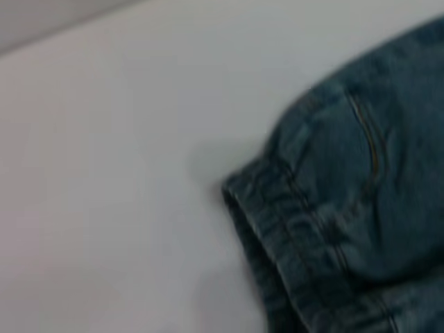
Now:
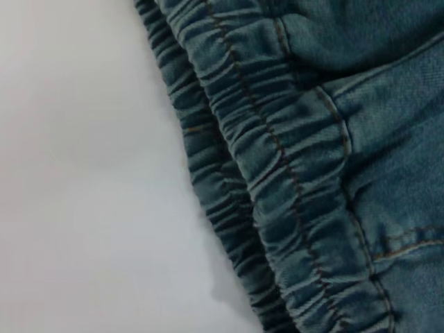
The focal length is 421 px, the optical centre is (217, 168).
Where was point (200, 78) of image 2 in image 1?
[286, 285]
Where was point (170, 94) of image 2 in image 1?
[262, 294]
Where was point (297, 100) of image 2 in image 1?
[356, 301]
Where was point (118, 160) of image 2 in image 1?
out of view
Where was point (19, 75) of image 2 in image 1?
[156, 278]
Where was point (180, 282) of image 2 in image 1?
out of view
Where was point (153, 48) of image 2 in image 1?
[250, 261]
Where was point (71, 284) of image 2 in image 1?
out of view
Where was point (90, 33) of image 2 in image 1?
[207, 251]
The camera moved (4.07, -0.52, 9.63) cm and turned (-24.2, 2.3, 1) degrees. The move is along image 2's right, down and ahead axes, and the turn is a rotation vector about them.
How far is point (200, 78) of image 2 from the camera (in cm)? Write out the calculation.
Same point in image 1: (286, 285)
Lens distortion: small
Corrected for the turn = (286, 285) rotated by (24.2, -2.3, -1) degrees = (267, 103)
Parallax in x = 267 - 200 = 67 px
Pixels from centre = 267 - 217 = 50 px
Depth = (focal length * move right - pixels from centre * move ahead) / parallax = (421 * 4.07 - 50 * 9.63) / 67 = (1713.47 - 481.5) / 67 = 1231.97 / 67 = 18.4 cm
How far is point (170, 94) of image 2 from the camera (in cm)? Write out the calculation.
Same point in image 1: (262, 294)
Lens distortion: small
Corrected for the turn = (262, 294) rotated by (24.2, -2.3, -1) degrees = (244, 112)
Parallax in x = 244 - 170 = 74 px
Pixels from centre = 244 - 217 = 27 px
Depth = (focal length * move right - pixels from centre * move ahead) / parallax = (421 * 4.07 - 27 * 9.63) / 74 = (1713.47 - 260.01) / 74 = 1453.46 / 74 = 19.6 cm
